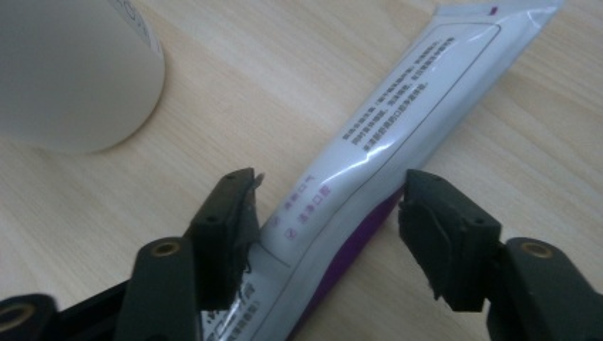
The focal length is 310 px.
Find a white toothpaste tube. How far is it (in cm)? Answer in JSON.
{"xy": [333, 209], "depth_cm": 10.1}
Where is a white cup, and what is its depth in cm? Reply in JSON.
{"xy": [83, 66], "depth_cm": 10.1}
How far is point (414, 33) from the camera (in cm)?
13.9
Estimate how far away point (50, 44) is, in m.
0.089
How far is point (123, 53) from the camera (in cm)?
11.5
